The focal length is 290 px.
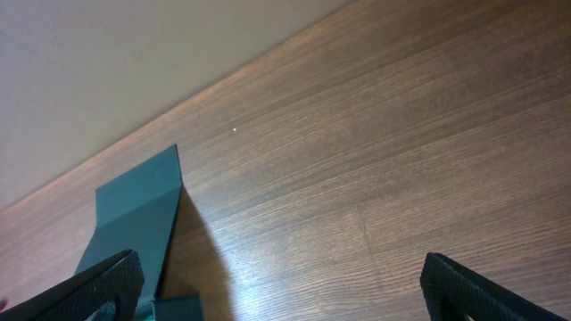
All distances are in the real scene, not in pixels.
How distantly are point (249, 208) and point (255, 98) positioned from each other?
0.562ft

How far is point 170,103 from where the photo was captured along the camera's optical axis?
1.706 ft

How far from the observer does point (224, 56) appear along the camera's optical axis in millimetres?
463

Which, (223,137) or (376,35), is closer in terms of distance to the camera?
(376,35)

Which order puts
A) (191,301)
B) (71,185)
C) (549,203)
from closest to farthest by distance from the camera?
(549,203), (191,301), (71,185)

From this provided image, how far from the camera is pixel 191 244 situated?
0.42 meters

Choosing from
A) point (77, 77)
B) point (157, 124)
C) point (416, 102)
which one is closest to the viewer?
point (416, 102)

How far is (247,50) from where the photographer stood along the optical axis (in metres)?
0.46

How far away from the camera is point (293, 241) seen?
0.36m

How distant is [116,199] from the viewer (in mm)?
516

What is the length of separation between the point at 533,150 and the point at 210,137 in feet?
1.35

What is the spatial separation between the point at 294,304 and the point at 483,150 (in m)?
0.27

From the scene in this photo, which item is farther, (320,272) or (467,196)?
(320,272)

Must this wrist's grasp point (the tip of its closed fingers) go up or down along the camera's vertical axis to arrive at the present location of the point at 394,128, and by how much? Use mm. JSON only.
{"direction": "up", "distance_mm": 72}

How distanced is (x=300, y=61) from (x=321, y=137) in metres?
0.13

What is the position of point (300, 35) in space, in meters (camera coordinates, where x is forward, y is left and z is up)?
(0.455, -0.028, 0.196)

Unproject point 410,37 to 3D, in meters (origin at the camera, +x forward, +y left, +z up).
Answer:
(0.378, -0.168, 0.161)

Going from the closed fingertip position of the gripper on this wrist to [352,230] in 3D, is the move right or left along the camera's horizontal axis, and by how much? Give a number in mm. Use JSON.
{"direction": "right", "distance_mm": 82}

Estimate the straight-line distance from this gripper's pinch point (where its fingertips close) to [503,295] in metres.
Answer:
0.06

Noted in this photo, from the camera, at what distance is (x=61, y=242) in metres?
0.55

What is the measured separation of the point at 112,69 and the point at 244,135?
21.8 centimetres

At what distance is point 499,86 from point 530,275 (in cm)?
19.6

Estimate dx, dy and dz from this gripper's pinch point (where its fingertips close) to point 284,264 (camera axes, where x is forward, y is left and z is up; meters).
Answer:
(0.263, -0.002, -0.095)

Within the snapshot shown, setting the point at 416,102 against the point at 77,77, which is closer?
the point at 416,102

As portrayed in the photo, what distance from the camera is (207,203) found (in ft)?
1.42

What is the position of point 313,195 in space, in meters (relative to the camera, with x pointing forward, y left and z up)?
(0.369, -0.039, -0.046)

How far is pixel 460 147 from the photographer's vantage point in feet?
1.04
